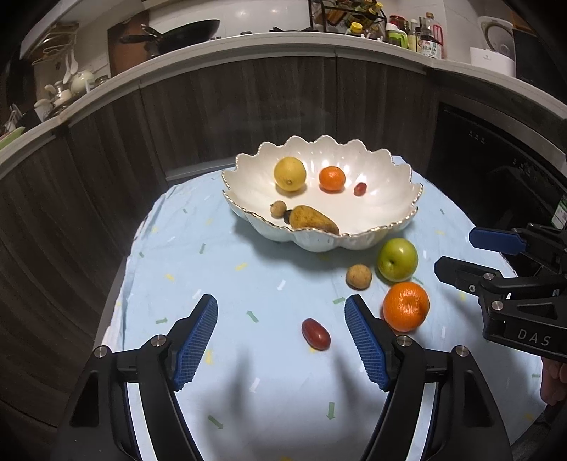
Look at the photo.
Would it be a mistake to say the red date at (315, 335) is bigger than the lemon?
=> yes
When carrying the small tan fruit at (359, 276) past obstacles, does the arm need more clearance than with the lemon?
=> no
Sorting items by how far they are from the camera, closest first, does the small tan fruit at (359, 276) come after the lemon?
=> no
